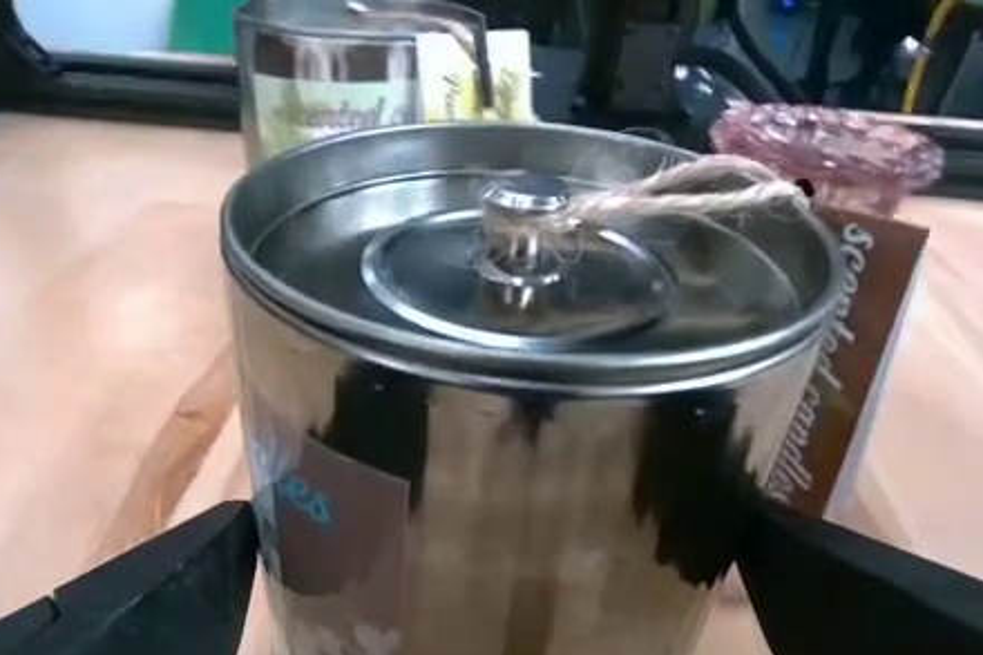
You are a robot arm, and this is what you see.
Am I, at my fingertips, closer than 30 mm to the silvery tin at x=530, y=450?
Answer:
no
